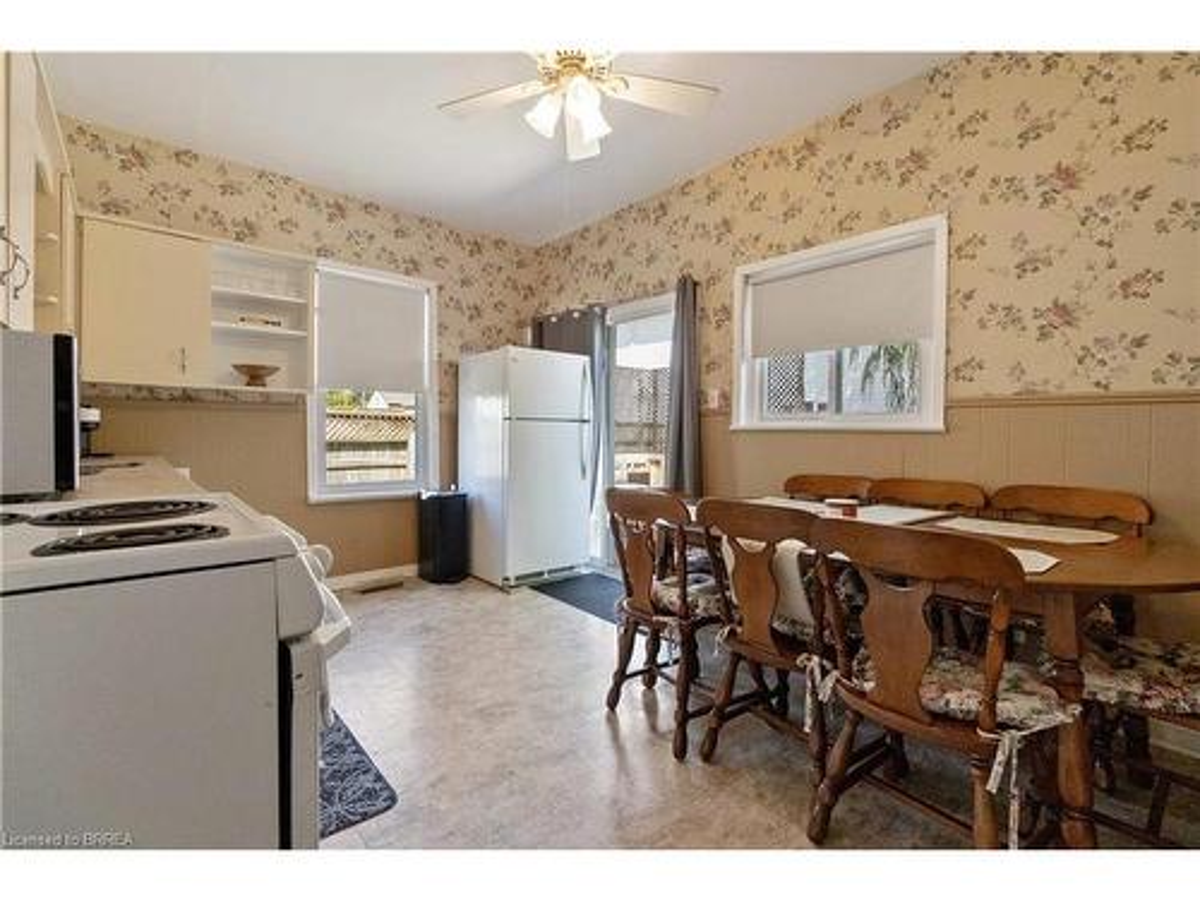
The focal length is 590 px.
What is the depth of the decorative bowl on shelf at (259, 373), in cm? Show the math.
Opposite edges: (232, 367), (279, 370)
Actual size ≈ 28.2 cm
Size in pixels = √((279 - 232)² + (370 - 367)²) = 47 px
Distance from the camera = focal length · actual size / size in pixels = 590 · 28.2 / 47 = 354.0 cm
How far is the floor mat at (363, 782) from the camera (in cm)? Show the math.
Opposite edges: (335, 711), (335, 835)
Actual size ≈ 38.1 cm
Size in pixels = 835 - 711 = 124 px
Distance from the camera = focal length · actual size / size in pixels = 590 · 38.1 / 124 = 181.3 cm
